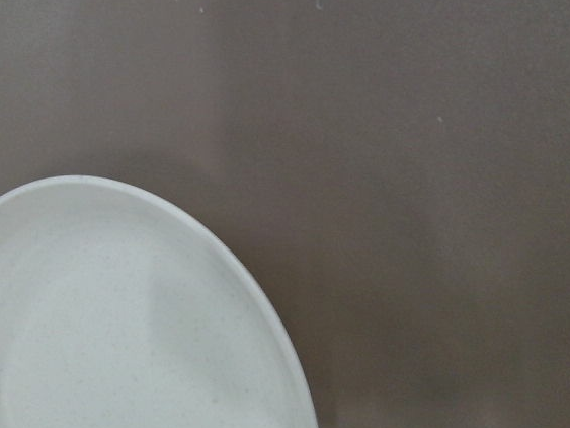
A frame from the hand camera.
Q1. How far is the surface at (292, 86) from where the picture was taken? Use cm. A rough figure will do. Answer in a sentence.
A1. It's roughly 18 cm from the lens.

Q2. How far is the surface at (244, 332) from where the picture was taken? Use cm. A rough figure will do. Answer in a sentence.
A2. It's roughly 18 cm from the lens.

Q3. How far is the surface at (404, 129) from where the picture was taken? Use cm. A rough figure will do. Answer in a sentence.
A3. It's roughly 17 cm from the lens.

Q4. How far is the surface at (337, 287) from where the picture was taken? Use cm. A rough figure will do. Answer in a sentence.
A4. It's roughly 18 cm from the lens.

